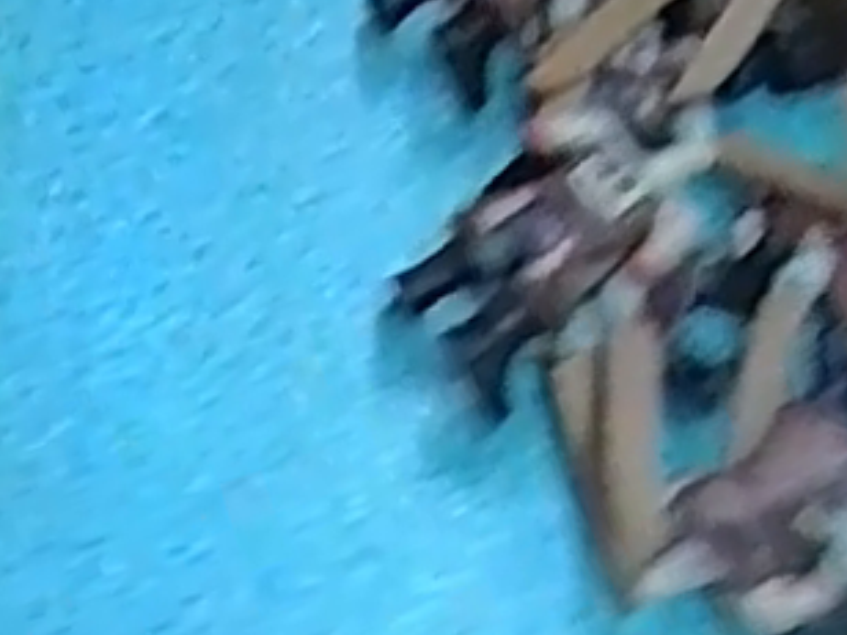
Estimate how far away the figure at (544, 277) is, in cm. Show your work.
Edge pixels: (710, 129), (472, 403)
Actual size ≈ 6.7 cm
Apparent size = √((710 - 472)² + (403 - 129)²) = 363 px
Focal length ≈ 1720 px
Distance from the camera = focal length · actual size / apparent size = 1720 · 6.7 / 363 = 31.7 cm
